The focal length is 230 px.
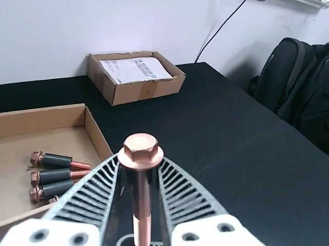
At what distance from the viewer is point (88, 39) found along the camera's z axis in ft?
1.584

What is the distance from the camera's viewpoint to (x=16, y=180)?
0.290 meters

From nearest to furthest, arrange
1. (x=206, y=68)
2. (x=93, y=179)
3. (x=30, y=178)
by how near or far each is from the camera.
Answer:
(x=93, y=179) < (x=30, y=178) < (x=206, y=68)

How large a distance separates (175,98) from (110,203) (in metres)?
0.509

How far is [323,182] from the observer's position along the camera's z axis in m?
0.526

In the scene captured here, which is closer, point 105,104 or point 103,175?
point 103,175

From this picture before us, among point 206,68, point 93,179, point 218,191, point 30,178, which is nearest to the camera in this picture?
point 93,179

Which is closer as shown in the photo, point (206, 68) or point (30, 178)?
point (30, 178)

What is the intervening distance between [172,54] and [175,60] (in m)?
0.030

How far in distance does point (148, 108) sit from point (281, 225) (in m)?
0.327

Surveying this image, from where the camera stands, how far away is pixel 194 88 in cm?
67.1

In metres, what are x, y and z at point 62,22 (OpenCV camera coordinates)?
(-0.178, -0.176, 0.428)

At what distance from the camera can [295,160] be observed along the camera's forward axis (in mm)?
555

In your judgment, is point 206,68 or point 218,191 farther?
point 206,68

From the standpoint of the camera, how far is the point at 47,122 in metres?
0.356

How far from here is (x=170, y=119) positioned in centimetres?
50.8

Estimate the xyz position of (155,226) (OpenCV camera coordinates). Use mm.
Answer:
(-5, 139, 304)

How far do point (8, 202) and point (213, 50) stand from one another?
71.8cm

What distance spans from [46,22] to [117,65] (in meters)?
0.161

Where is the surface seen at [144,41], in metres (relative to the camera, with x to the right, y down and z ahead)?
(-0.037, -0.193, 0.580)

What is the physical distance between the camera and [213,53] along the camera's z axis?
809 mm

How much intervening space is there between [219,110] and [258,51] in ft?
1.729

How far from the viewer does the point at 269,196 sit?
427 millimetres
